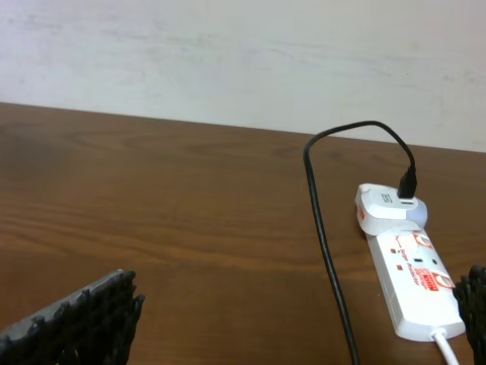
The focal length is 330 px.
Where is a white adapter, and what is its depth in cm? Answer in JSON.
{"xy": [416, 280], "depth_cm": 30.2}
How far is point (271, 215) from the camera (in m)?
0.395
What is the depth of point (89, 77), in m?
0.566
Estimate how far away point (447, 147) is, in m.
0.650
